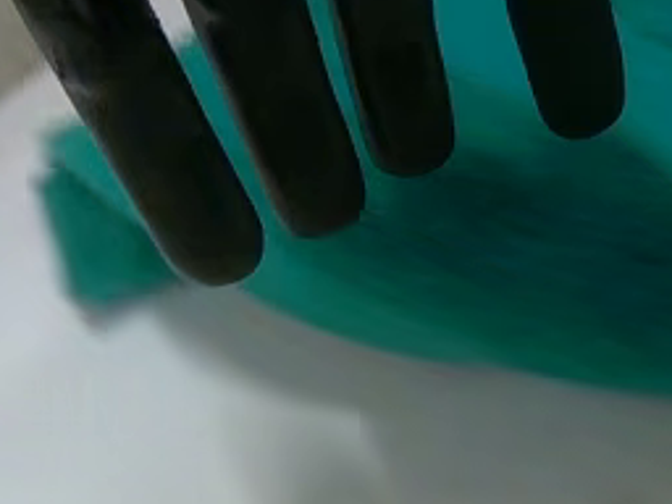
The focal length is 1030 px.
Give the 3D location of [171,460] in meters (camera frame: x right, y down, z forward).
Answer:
(-0.036, 0.047, 0.240)

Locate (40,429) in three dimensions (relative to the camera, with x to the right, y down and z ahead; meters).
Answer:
(-0.078, 0.048, 0.292)

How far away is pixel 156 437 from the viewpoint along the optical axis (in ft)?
0.83

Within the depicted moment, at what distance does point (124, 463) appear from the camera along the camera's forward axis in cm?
25.2

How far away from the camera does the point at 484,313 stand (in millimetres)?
206

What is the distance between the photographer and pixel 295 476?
0.680ft

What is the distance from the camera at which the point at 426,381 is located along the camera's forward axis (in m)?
0.20

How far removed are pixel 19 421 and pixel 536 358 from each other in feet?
0.56

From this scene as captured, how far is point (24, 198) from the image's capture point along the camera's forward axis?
483 millimetres

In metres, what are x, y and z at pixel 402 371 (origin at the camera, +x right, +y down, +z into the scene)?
(0.014, 0.025, 0.213)

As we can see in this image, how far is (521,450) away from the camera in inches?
6.84

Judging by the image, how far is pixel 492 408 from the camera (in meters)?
0.19

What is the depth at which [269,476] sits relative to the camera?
21.3 cm
